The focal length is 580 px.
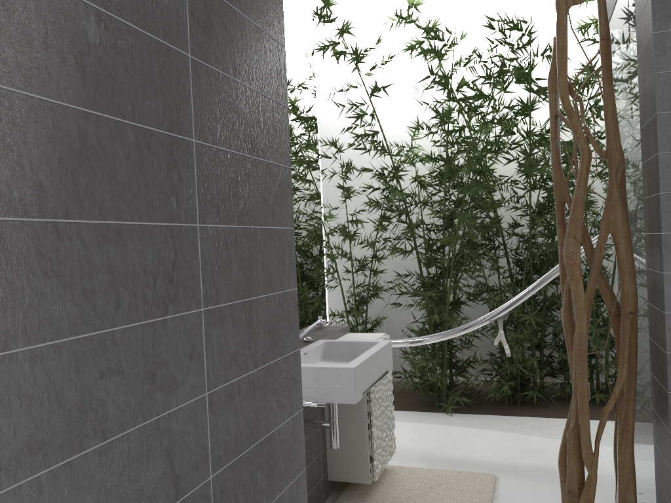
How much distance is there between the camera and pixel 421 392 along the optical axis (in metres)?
5.93

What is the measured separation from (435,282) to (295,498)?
4.30 metres

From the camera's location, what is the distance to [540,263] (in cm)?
548

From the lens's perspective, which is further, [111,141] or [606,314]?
[606,314]

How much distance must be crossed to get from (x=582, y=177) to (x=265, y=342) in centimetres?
147

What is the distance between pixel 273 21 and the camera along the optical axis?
4.01 feet

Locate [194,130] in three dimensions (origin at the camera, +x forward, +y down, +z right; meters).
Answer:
(0.92, -0.19, -0.22)

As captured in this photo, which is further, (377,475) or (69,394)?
(377,475)

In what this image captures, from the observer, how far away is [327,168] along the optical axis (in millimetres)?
6670

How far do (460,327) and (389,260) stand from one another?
105 inches

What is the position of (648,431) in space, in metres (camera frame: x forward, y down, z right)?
(2.35, 0.73, 1.27)

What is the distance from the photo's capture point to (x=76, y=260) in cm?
67

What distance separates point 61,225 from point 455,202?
5.22 m

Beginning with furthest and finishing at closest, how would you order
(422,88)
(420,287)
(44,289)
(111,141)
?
(422,88) > (420,287) > (111,141) > (44,289)

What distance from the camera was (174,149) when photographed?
2.83ft

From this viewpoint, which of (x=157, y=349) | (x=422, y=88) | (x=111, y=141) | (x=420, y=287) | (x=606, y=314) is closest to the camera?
(x=111, y=141)

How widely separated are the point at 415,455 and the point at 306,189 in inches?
70.8

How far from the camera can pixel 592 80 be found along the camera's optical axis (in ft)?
15.3

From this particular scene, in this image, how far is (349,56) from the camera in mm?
6553

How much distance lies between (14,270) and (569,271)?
192 cm

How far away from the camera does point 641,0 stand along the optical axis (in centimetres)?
209

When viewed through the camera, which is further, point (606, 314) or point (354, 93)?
point (354, 93)

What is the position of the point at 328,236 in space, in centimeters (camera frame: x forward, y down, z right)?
(624, -17, -7)
